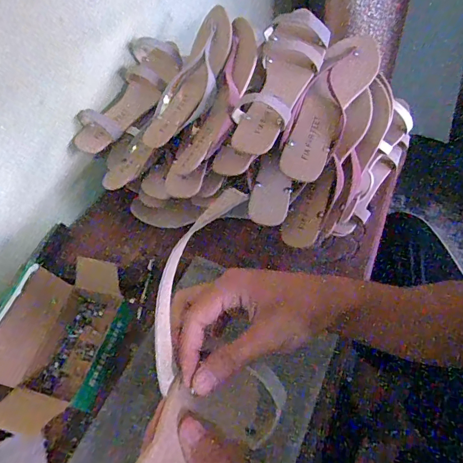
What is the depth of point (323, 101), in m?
0.48
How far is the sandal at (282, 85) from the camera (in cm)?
49.7
